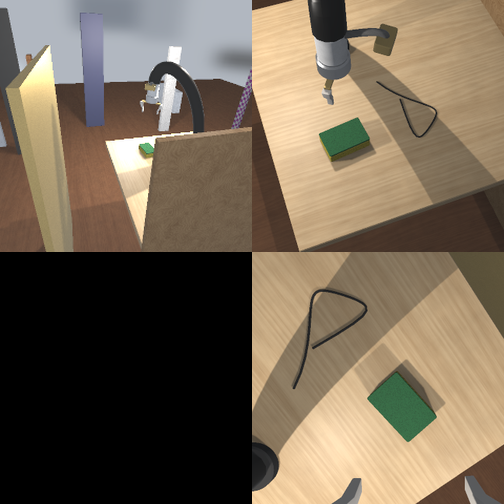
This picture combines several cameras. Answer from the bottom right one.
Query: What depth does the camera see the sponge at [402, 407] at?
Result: about 0.395 m
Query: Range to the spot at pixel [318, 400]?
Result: about 0.450 m
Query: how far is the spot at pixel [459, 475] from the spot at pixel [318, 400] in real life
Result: about 1.026 m
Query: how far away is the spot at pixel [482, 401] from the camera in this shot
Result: about 0.411 m
